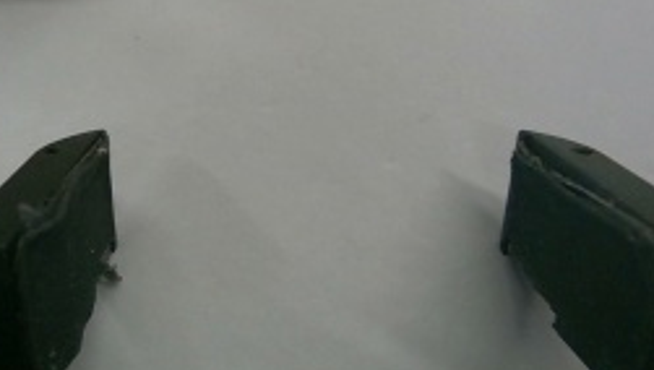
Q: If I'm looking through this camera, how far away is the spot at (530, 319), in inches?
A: 4.4
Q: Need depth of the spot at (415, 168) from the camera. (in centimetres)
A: 12.3
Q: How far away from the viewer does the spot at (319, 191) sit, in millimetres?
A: 118
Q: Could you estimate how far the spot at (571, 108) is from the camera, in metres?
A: 0.131
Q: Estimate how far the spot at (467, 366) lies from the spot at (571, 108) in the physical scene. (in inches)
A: 2.4
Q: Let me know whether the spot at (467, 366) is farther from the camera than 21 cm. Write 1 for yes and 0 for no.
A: 0
